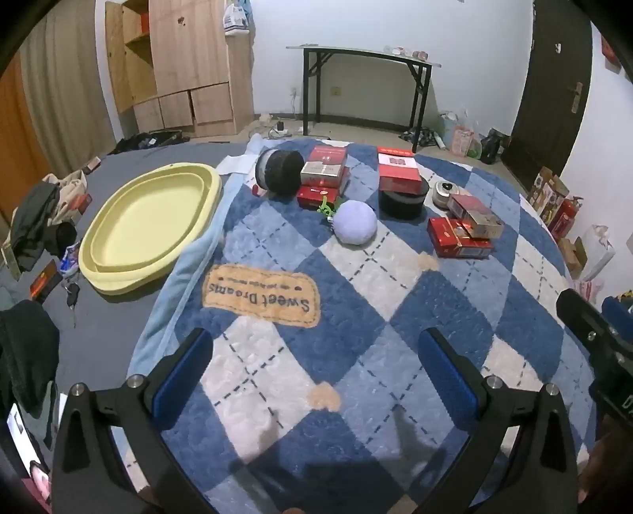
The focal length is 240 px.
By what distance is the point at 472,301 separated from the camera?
0.247m

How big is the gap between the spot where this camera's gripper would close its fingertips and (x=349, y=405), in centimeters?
11.7

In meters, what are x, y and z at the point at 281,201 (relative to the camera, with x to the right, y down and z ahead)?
(-0.049, -0.090, 0.357)

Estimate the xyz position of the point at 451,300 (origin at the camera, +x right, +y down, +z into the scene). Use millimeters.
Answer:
(162, 46, 251)

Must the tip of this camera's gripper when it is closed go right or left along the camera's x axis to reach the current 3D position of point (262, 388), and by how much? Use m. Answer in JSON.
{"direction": "left", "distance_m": 0.047}

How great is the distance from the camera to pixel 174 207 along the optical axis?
35.9cm

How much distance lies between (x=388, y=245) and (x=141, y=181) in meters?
0.467

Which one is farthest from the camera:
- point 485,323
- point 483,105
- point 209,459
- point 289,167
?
point 483,105

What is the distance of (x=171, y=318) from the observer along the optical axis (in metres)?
0.229

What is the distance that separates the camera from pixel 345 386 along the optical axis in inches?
7.95

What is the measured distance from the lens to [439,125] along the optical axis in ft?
5.286

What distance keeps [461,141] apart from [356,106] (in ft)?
3.026

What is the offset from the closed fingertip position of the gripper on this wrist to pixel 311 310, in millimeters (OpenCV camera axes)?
(-2, 16, 122)

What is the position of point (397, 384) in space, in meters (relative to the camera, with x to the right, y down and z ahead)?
(0.079, 0.116, 0.199)

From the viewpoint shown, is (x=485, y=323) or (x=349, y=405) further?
(x=485, y=323)

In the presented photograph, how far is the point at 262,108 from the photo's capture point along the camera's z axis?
1.848 metres

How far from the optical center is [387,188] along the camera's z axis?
0.290 metres

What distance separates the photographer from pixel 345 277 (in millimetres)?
276

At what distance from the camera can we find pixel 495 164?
163.1 centimetres

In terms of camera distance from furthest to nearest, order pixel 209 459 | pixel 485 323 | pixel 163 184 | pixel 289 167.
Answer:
pixel 163 184 → pixel 289 167 → pixel 485 323 → pixel 209 459

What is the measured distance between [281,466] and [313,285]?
192 millimetres

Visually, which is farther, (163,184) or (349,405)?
(163,184)

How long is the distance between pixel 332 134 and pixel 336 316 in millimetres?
1759

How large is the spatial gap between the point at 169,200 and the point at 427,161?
0.505 meters

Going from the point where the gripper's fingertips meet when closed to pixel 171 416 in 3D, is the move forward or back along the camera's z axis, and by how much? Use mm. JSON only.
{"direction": "back", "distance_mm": 72}

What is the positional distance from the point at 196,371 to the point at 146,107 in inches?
94.56
